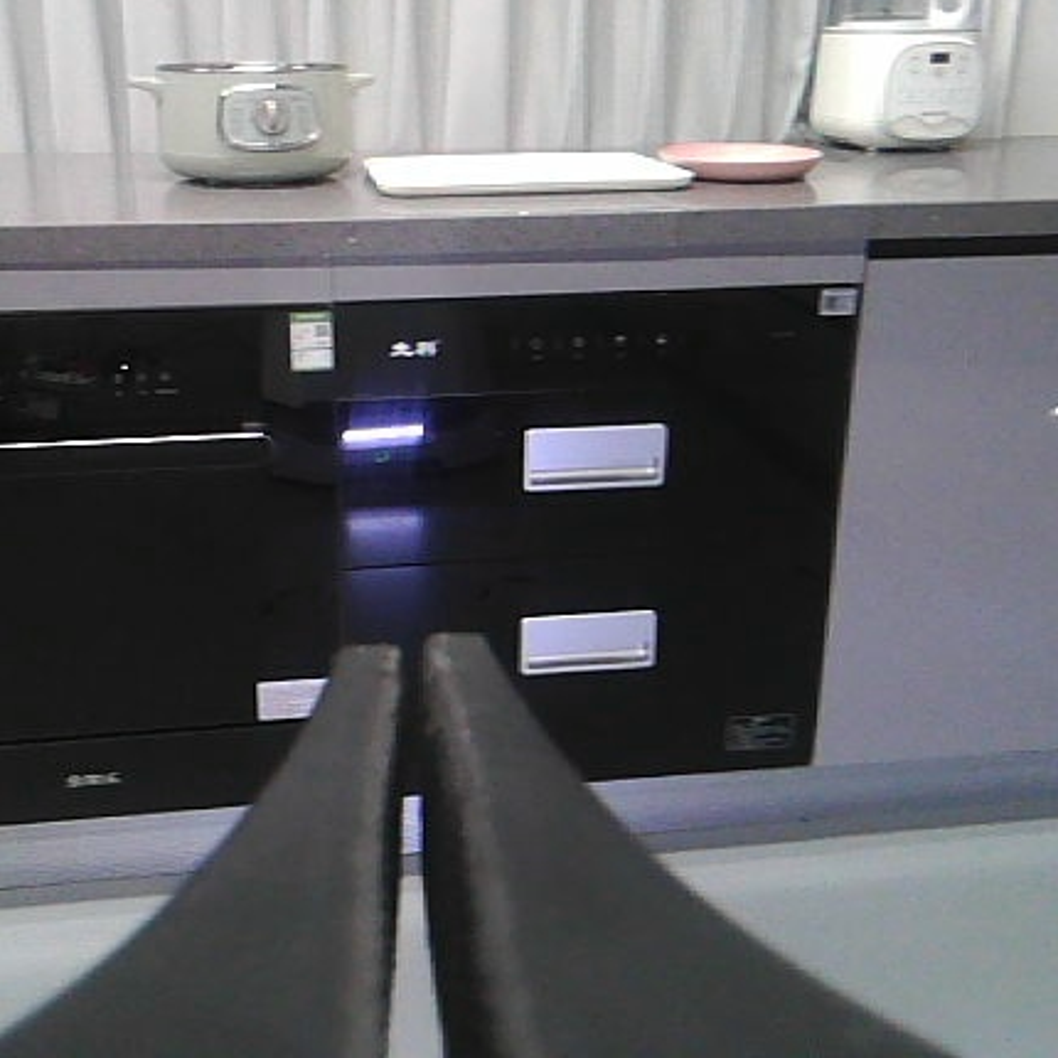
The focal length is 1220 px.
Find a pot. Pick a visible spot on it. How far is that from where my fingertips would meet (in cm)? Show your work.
Where the fingertips would meet: pixel (405, 716), depth: about 12.0 cm
Pot: pixel (237, 121), depth: about 141.6 cm
Forward = object depth - fingertip depth = 141.6 - 12.0 = 129.6 cm
Right of the fingertips: about -19.3 cm
Down from the fingertips: about -36.8 cm
Total distance = sqrt(forward^2 + right^2 + down^2) = sqrt(129.6^2 + (-19.3)^2 + (-36.8)^2) = 136.1 cm
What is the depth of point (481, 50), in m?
1.880
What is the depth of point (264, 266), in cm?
126.8
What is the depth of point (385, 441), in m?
1.350
